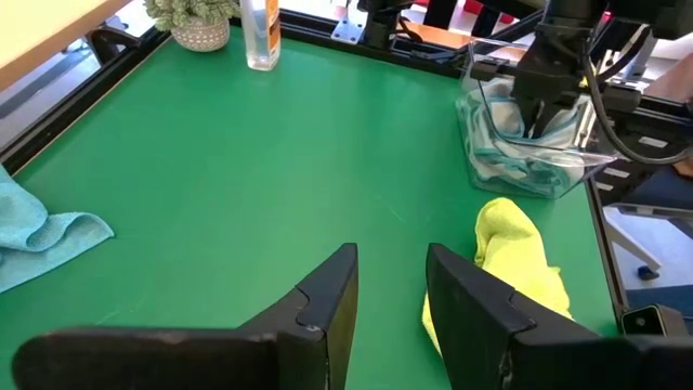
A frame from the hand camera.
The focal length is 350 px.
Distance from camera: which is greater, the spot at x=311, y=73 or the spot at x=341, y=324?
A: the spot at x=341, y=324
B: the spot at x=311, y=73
B
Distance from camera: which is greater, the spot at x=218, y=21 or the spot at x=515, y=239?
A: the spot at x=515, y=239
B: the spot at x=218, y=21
B
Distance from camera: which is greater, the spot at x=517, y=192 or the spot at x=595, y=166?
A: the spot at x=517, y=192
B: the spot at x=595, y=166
A
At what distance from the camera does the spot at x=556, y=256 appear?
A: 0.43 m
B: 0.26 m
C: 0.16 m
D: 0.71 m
A
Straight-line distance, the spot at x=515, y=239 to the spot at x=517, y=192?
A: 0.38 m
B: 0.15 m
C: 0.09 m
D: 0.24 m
B
